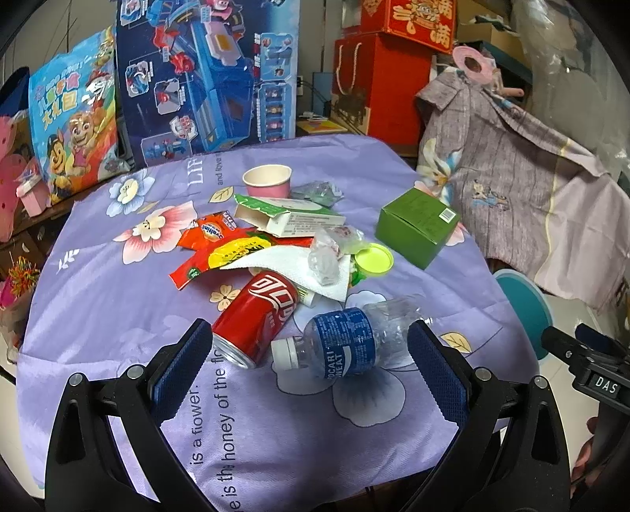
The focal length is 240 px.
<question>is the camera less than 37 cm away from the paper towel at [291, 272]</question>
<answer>Yes.</answer>
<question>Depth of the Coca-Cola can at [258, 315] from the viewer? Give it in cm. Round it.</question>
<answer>The Coca-Cola can at [258, 315] sits about 21 cm away.</answer>
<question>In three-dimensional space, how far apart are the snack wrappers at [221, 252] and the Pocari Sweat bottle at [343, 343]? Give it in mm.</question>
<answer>It's about 156 mm.</answer>
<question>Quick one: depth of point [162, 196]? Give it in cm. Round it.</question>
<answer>I'd say 44 cm.</answer>
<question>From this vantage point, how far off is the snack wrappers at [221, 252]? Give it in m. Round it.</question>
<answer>Its depth is about 0.25 m.</answer>
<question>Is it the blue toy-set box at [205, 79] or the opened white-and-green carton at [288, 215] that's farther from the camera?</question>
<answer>I'd go with the blue toy-set box.</answer>
